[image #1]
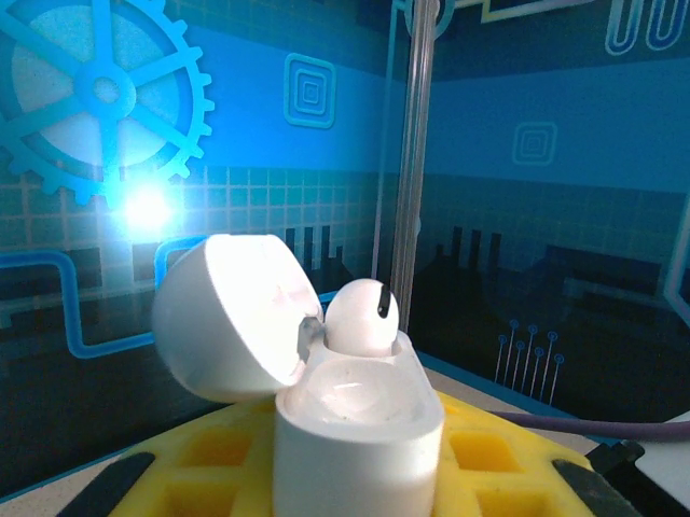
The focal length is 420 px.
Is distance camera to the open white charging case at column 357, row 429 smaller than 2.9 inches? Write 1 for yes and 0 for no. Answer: 1
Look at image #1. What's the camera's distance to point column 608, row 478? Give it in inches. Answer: Approximately 6.9 inches
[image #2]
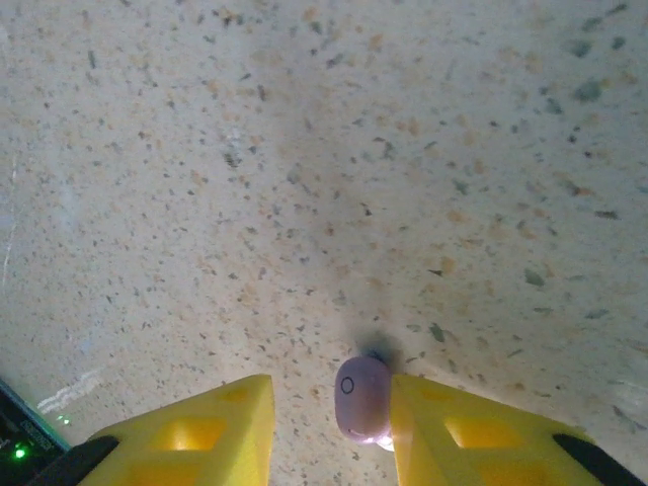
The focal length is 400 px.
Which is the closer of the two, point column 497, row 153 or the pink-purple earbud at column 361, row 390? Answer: Point column 497, row 153
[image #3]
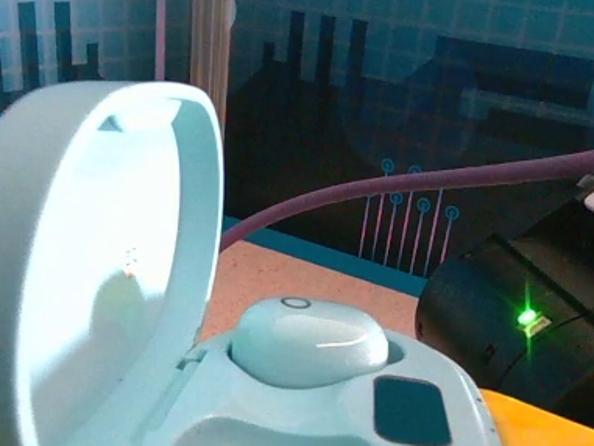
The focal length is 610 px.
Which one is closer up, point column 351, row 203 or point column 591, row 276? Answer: Point column 591, row 276
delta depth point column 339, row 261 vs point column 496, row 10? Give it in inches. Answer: Approximately 6.7 inches
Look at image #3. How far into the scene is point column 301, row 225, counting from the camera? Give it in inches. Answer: Approximately 33.9 inches
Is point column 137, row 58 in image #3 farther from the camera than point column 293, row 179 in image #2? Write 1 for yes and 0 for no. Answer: 1
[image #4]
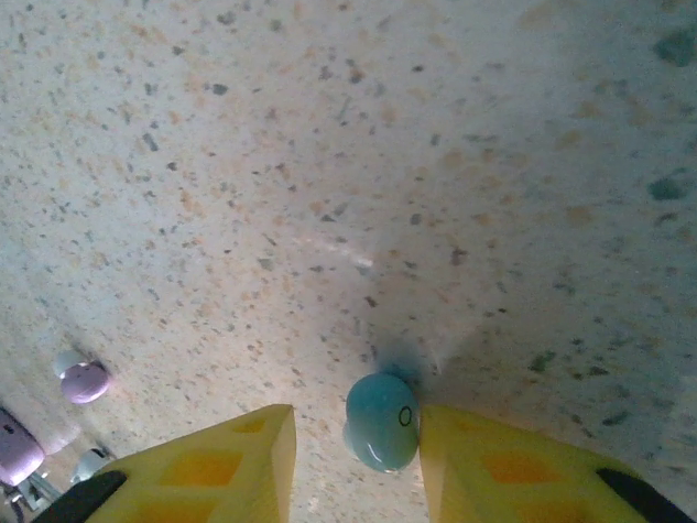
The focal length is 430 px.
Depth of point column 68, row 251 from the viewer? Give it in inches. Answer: Approximately 5.9 inches
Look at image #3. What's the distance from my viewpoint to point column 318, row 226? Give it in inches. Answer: Approximately 33.4 inches
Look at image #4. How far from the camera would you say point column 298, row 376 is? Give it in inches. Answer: Approximately 4.6 inches
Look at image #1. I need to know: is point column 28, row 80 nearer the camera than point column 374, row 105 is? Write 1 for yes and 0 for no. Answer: 1
